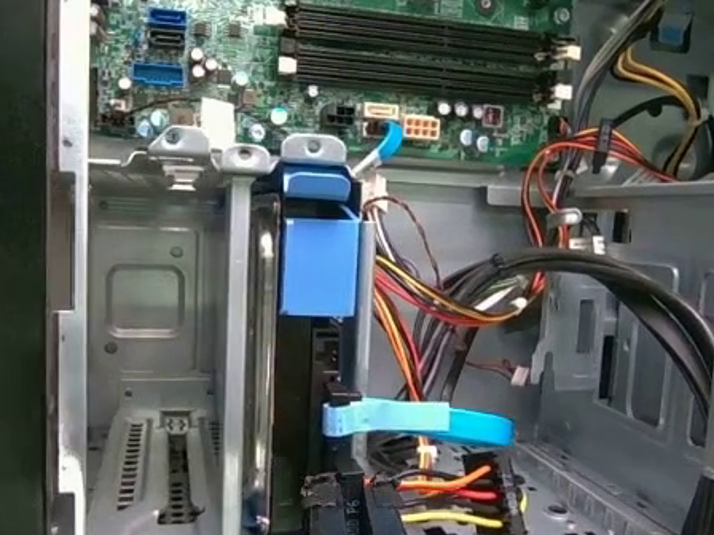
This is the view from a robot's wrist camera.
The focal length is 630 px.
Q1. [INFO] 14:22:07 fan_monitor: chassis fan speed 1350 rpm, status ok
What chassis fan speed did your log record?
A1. The log recorded a chassis fan speed of 1350 rpm.

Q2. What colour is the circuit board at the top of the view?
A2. The circuit board is green.

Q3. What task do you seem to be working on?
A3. Assembling or disassembling a desktop computer

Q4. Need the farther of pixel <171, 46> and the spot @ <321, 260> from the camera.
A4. pixel <171, 46>

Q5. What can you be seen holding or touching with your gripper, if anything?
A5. No gripper can be clearly seen holding or touching anything.

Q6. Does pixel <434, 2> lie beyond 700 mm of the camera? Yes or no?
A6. no

